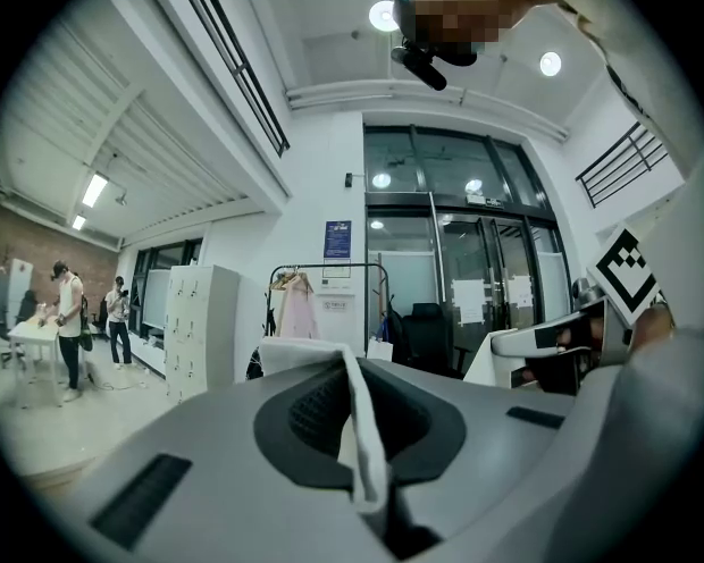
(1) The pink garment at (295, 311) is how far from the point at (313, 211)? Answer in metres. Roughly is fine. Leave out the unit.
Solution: 1.3
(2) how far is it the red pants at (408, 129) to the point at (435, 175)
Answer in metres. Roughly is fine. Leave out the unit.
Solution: not found
